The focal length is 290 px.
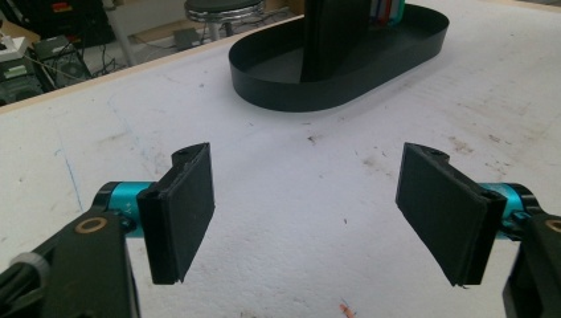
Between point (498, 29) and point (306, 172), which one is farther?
point (498, 29)

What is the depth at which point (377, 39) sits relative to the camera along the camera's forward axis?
394 millimetres

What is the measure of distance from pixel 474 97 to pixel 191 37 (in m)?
2.210

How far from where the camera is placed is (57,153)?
25.1 centimetres

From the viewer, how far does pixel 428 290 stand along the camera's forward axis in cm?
14.6

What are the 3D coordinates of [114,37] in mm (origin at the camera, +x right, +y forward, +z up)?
(-1131, 1939, 825)

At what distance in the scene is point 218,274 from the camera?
0.523 ft

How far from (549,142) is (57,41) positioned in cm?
186.5

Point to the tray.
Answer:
(344, 73)

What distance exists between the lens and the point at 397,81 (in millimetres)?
305

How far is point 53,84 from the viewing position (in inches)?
51.23

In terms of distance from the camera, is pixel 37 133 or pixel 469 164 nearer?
pixel 469 164

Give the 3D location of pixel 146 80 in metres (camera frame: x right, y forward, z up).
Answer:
(-0.163, 0.345, 0.095)

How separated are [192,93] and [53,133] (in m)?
0.137

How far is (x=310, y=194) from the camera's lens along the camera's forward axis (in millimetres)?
198

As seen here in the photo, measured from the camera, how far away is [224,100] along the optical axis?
0.980ft

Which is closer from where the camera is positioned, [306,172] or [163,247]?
[163,247]

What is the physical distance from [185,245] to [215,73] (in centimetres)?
30.2
